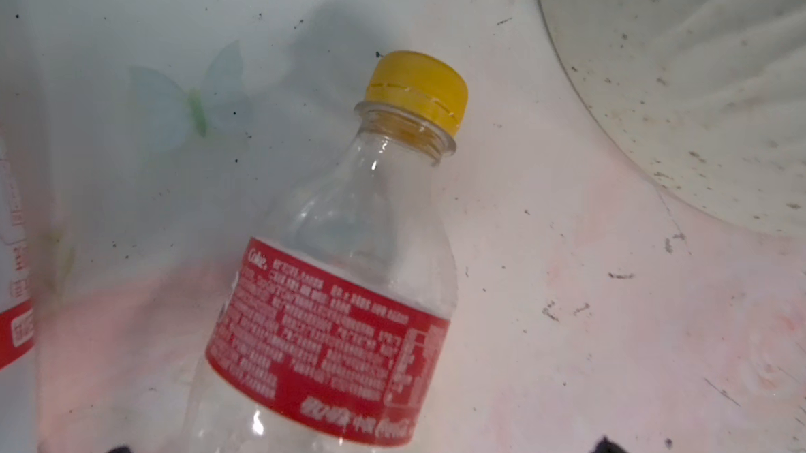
pre-approach end effector alignment for the faint butterfly seen at 191,100 (cm)	left 6.2 and up 4.0
range to the faint butterfly seen at 191,100 (cm)	16.6
